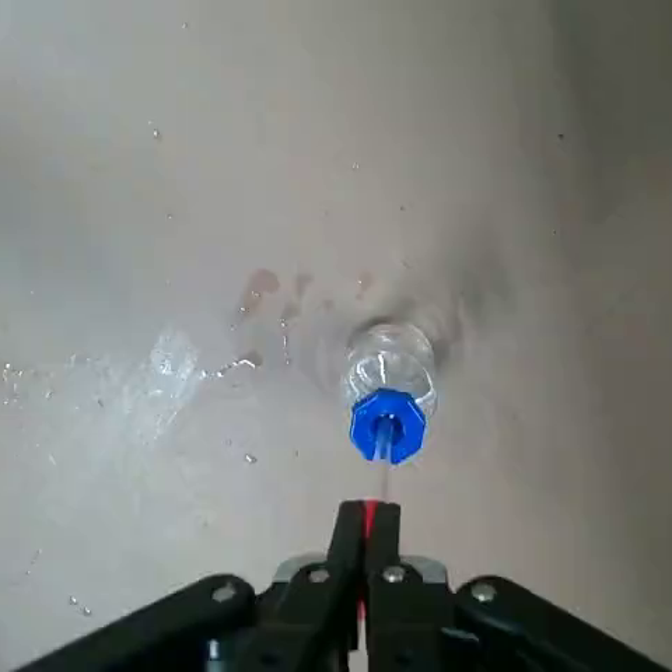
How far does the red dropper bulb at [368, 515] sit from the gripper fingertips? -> Around 20 mm to the red dropper bulb at [368, 515].
